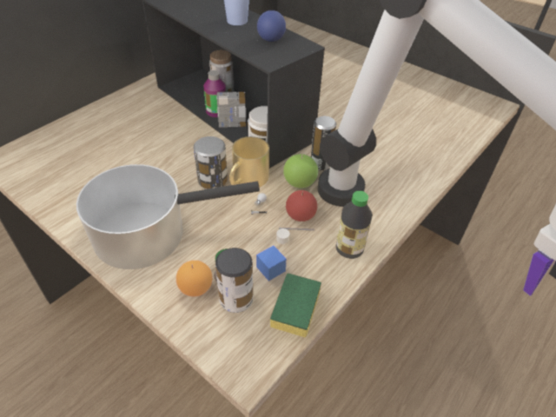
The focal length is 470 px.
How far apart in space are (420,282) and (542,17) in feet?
4.21

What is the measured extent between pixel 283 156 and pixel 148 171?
355mm

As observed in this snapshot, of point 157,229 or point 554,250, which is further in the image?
point 157,229

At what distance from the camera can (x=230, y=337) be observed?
85.7 cm

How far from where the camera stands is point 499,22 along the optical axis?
0.67 meters

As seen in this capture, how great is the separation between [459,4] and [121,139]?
0.90 metres

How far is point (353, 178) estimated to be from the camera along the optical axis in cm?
107.1

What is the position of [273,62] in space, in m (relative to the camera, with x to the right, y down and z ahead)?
(-0.010, -0.319, 1.025)

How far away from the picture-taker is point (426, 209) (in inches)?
43.37

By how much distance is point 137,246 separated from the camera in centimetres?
90.9

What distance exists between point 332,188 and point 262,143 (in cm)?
19.9

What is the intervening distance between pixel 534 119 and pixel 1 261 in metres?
2.62

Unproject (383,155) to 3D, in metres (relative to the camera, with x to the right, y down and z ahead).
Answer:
(0.278, -0.139, 1.237)

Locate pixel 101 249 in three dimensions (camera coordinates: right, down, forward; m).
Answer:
(-0.353, 0.082, 0.929)

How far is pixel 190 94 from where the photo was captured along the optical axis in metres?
1.41

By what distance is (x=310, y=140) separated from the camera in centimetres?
125.0

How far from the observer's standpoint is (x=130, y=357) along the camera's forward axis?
151.1 centimetres

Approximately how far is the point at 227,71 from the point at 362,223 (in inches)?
25.29

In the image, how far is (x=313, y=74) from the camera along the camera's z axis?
110.1 cm
